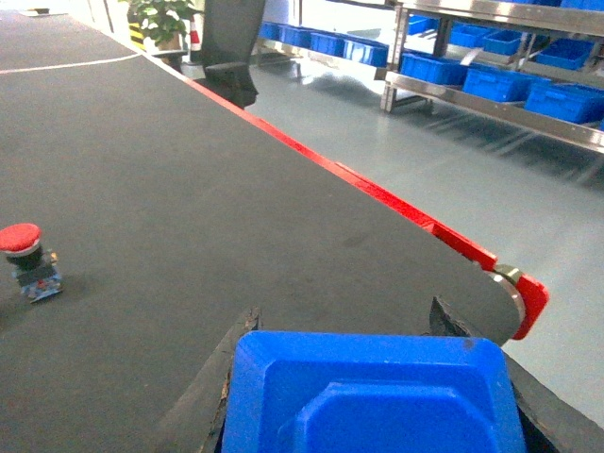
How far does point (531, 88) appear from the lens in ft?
7.76

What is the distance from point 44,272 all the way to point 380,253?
376 mm

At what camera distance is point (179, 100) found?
949 mm

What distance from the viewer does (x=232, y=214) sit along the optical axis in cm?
55.2

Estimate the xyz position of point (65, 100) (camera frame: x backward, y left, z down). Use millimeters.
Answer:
(-919, 592, -330)

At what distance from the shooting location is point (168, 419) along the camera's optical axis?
0.06 meters

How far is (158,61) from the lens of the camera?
1.21 m

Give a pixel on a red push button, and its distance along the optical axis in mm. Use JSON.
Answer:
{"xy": [27, 260], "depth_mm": 372}

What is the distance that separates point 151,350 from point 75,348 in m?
0.07

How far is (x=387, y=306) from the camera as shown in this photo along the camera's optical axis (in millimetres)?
416

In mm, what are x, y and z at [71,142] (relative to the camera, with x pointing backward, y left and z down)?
(-737, 464, -184)

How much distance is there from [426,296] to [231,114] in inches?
25.73

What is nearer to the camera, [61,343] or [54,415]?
[54,415]

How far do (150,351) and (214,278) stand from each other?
0.358 feet

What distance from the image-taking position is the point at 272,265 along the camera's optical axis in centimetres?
46.2

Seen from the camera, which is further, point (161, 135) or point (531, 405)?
point (161, 135)

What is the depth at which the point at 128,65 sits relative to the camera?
3.850ft
